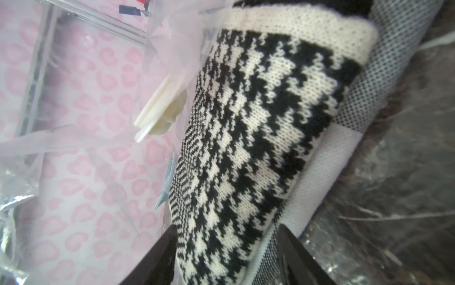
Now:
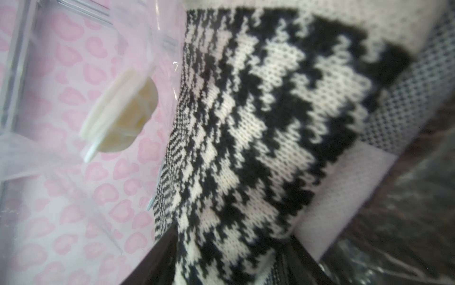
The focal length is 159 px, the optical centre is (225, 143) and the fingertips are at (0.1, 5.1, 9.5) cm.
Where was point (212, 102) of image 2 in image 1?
[227, 101]
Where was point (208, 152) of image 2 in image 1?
[224, 139]
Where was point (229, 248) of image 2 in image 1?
[242, 210]
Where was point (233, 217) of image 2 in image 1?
[246, 184]
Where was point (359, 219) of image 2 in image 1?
[340, 184]
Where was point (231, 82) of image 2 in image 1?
[243, 84]
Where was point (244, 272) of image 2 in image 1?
[254, 228]
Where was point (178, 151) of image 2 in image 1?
[194, 144]
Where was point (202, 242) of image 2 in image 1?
[220, 209]
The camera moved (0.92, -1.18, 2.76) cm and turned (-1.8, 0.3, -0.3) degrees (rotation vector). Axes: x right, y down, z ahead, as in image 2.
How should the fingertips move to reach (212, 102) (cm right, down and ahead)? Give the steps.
In image 1: (227, 101)
Lens distortion: small
With the camera's turn undone = (227, 101) rotated by (1.8, -0.3, 0.3) degrees = (226, 96)
Parallax in x = 226 - 212 = 14 px
Pixels from centre = 226 - 225 = 1 px
Depth = (focal length * move right - pixels from centre * move ahead) / parallax = (159 * 0.92 - 1 * 2.76) / 14 = (146.28 - 2.76) / 14 = 143.52 / 14 = 10.3 cm
Right of the camera: about -0.8 cm
Down from the camera: about -2.4 cm
From the fingertips = (right, down, depth) - fingertips = (-0.8, -2.4, 10.3) - (0.1, 5.1, 9.5) = (-0.9, -7.5, 0.8) cm
Between the fingers? no
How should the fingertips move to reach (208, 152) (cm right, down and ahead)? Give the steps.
In image 1: (224, 139)
Lens distortion: small, but non-square pixels can throw off triangulation
Depth: about 10.0 cm
Right of the camera = (x - centre x) * depth / focal length = (208 - 225) * 10.0 / 159 = -1.1 cm
Down from the camera = (y - centre y) * depth / focal length = (152 - 143) * 10.0 / 159 = 0.6 cm
From the fingertips = (right, down, depth) - fingertips = (-1.1, 0.6, 10.0) - (0.1, 5.1, 9.5) = (-1.2, -4.5, 0.5) cm
Between the fingers? no
